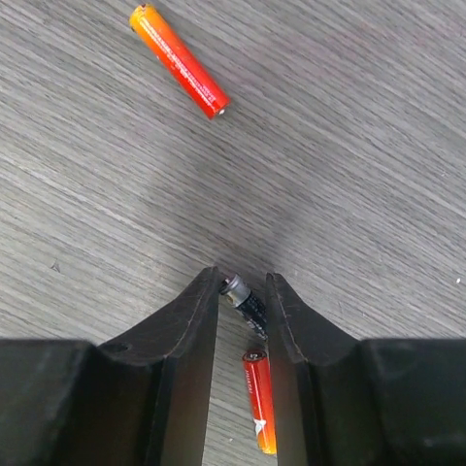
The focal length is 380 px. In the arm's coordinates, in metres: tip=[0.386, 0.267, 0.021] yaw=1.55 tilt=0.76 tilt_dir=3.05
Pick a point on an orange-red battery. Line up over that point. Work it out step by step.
Orange-red battery: pixel (148, 23)
Where the gripper would land: (240, 278)
Error right in the image: about -0.033 m
Error up in the image: about 0.089 m
Image right, in the arm's axes = (cos(yaw), sin(yaw)) = (cos(1.55), sin(1.55)) = (0.021, 1.000)
Image up, in the arm's axes = (-sin(yaw), cos(yaw)) = (-1.000, 0.021)
Move = error right * image right + error up * image up = -0.033 * (0.021, 1.000) + 0.089 * (-1.000, 0.021) = (-0.090, -0.031) m
New position = tip + move = (0.386, 0.267) + (-0.090, -0.031) = (0.296, 0.236) m
Distance to move = sqrt((-0.090)^2 + (-0.031)^2) = 0.095 m
Lined up to begin with (within 0.02 m)? 0.095 >= 0.02, so no
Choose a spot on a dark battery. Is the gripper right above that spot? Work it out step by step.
Dark battery: pixel (239, 295)
Where the gripper would land: (240, 278)
Error right in the image: about -0.001 m
Error up in the image: about -0.006 m
Image right, in the arm's axes = (cos(yaw), sin(yaw)) = (cos(1.55), sin(1.55)) = (0.021, 1.000)
Image up, in the arm's axes = (-sin(yaw), cos(yaw)) = (-1.000, 0.021)
Move = error right * image right + error up * image up = -0.001 * (0.021, 1.000) + (-0.006) * (-1.000, 0.021) = (0.006, -0.001) m
New position = tip + move = (0.386, 0.267) + (0.006, -0.001) = (0.392, 0.266) m
Distance to move = sqrt(0.006^2 + (-0.001)^2) = 0.006 m
Lined up (within 0.02 m)? 0.006 < 0.02, so yes
